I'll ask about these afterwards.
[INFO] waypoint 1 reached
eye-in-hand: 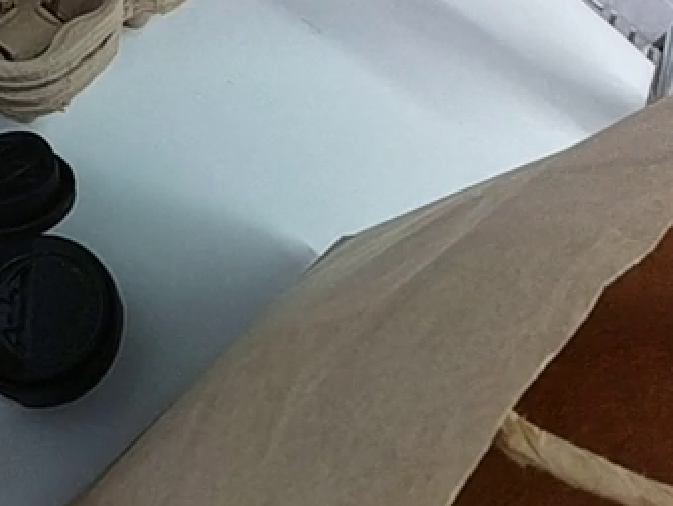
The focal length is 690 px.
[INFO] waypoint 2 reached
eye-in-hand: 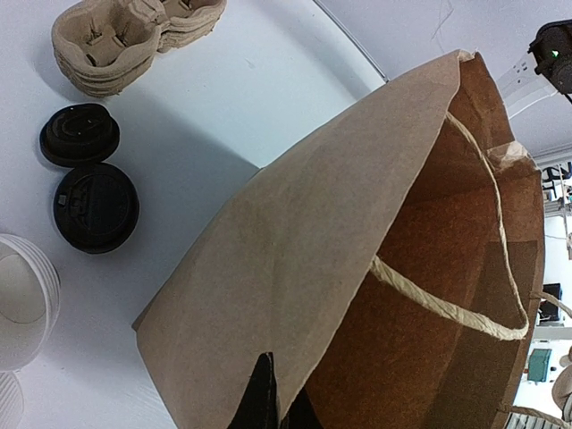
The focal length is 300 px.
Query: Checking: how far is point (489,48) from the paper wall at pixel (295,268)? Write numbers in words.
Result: Six hundred seventy-six millimetres.
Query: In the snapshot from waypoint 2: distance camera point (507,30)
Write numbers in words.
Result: Four hundred twelve millimetres.
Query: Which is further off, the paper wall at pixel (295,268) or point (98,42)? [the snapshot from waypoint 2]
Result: Point (98,42).
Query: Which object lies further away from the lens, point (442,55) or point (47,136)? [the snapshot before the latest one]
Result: Point (442,55).
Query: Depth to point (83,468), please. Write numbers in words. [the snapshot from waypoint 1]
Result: Three hundred forty-four millimetres.
